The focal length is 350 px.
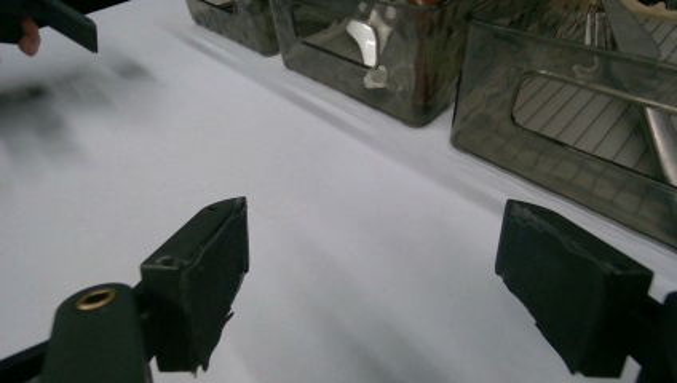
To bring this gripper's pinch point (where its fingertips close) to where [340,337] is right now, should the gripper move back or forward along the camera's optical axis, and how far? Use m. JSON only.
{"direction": "forward", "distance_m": 0.030}

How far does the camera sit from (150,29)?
0.398 m

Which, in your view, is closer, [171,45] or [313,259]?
[313,259]

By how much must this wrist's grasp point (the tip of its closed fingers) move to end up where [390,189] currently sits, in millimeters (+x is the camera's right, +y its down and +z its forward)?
(21, -10, 81)

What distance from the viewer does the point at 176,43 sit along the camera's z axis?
36.2cm

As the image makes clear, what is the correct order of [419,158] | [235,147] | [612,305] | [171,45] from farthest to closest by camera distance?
[171,45]
[235,147]
[419,158]
[612,305]

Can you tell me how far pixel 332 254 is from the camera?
16.9cm

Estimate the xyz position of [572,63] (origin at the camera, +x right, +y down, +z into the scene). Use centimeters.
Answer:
(9.5, -5.2, 13.8)

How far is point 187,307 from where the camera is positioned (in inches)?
2.51

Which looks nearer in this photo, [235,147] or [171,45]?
[235,147]

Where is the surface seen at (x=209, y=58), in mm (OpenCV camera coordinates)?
(-122, -129, 330)

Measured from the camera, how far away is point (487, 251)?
16.0 cm

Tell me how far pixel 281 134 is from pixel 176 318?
0.184 metres

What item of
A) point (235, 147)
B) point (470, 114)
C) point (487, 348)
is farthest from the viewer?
point (235, 147)

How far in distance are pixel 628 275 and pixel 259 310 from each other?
0.132m

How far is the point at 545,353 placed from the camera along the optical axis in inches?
5.11

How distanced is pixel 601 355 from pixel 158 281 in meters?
0.085

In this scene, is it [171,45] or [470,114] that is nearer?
[470,114]

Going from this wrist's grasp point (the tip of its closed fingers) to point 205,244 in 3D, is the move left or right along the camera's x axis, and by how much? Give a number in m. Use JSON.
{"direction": "left", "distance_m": 0.036}

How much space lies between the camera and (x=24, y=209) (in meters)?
0.215

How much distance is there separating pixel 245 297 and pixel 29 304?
0.359 ft

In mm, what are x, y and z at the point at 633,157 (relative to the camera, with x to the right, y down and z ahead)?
(164, -20, 190)

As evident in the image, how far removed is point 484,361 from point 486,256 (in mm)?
47

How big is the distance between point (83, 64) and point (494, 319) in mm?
427

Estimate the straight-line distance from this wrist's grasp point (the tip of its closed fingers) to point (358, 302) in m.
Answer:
0.056

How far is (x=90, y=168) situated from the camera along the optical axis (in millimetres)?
236

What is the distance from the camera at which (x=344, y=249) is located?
0.170m
